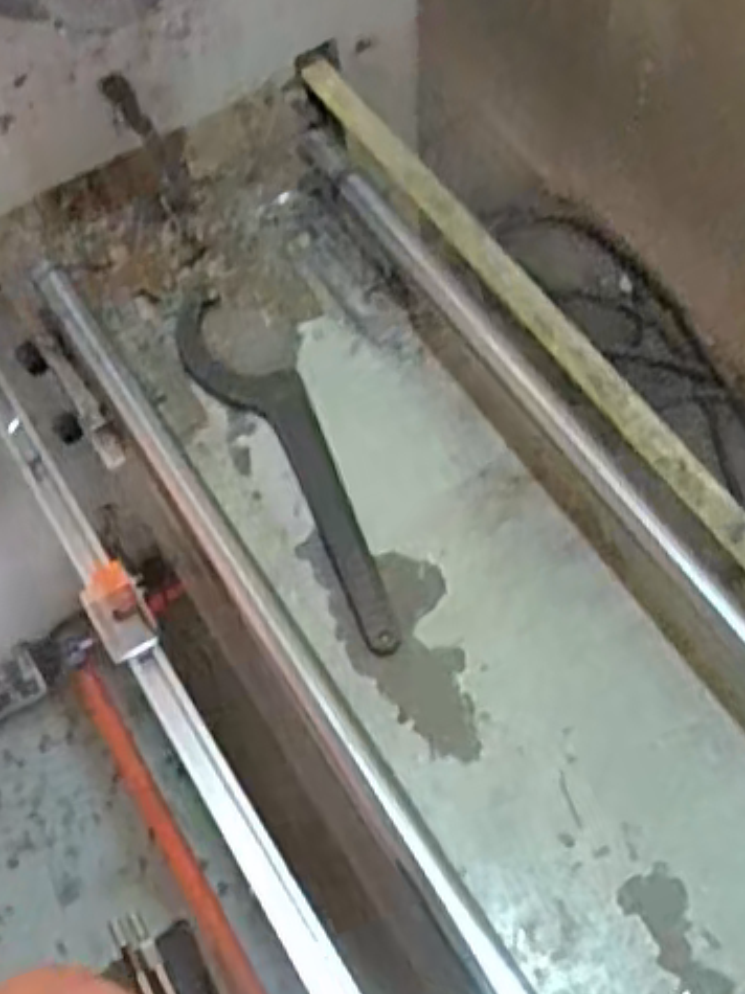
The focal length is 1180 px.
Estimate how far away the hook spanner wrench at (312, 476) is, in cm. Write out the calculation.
Opposite edges: (181, 304), (402, 641)
Real span across the view: about 27.6 cm
Apparent span = sqrt((402 - 181)^2 + (641 - 304)^2) = 403 px
Depth = focal length * real span / apparent span = 1180 * 27.6 / 403 = 80.8 cm
